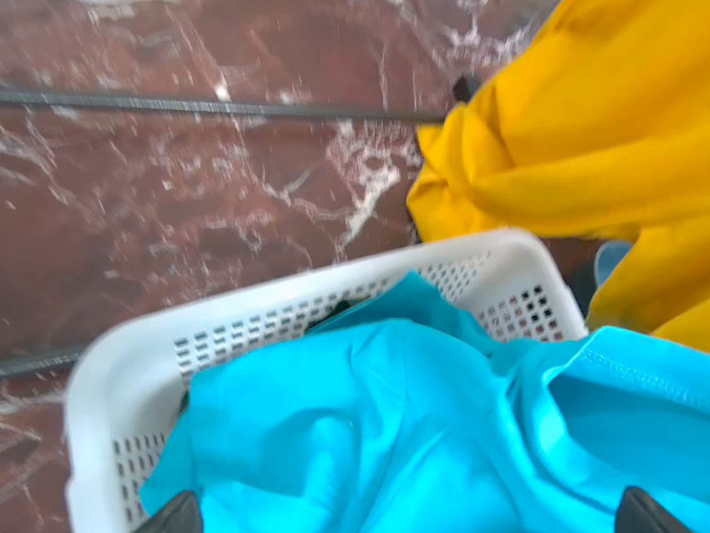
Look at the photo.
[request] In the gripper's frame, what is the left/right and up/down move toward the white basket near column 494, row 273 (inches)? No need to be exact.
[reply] right: 3; down: 4
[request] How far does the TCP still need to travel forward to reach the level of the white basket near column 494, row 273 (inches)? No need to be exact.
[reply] 11
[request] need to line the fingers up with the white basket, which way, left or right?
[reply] right
